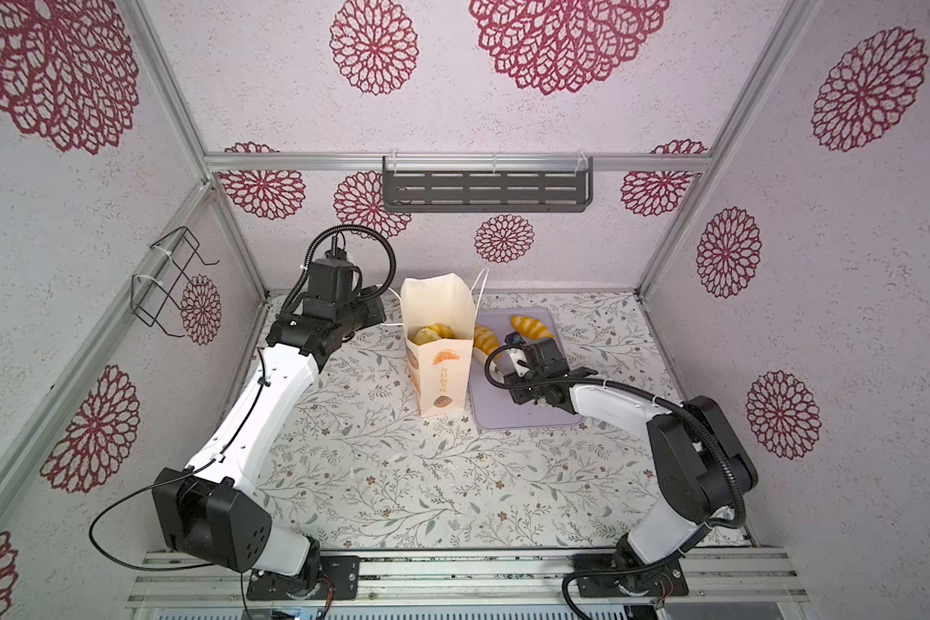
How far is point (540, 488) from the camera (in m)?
0.867
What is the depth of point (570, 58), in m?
0.800
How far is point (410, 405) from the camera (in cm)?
99.2
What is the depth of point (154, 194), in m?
0.804
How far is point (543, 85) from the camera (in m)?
0.835
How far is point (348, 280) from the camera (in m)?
0.600
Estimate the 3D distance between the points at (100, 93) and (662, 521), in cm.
111.3
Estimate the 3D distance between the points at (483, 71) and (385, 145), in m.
0.261
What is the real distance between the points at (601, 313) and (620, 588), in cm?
70.5
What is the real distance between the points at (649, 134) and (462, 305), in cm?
57.9
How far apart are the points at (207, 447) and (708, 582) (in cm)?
89.5
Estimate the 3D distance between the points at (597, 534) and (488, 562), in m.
0.227
